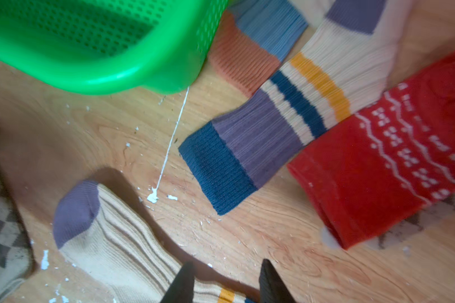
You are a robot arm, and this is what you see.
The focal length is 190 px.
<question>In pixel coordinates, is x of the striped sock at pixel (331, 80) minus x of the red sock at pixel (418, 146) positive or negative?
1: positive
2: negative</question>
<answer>2: negative</answer>
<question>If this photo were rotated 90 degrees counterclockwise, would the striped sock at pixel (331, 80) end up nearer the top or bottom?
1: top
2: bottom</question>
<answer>1: top</answer>
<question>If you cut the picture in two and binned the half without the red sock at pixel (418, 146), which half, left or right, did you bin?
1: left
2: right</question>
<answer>1: left</answer>
